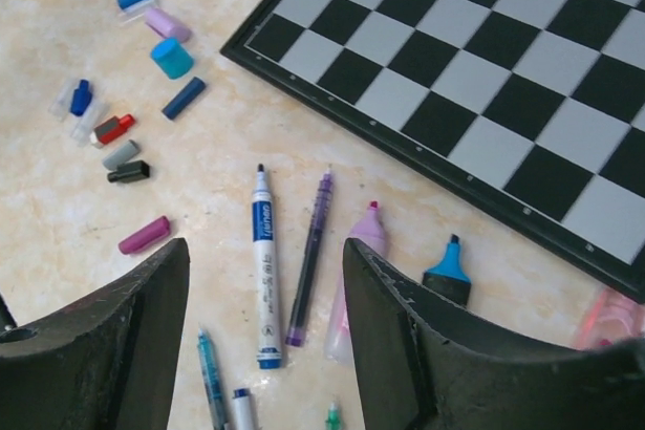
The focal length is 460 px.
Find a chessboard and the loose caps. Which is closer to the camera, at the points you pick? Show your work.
Chessboard: pixel (546, 70), depth ≈ 27.9 cm
Loose caps: pixel (172, 58), depth ≈ 37.2 cm
Comparison: 27.9 < 37.2
Closer: chessboard
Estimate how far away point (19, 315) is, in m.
0.36
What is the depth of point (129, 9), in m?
0.43
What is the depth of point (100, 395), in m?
0.07
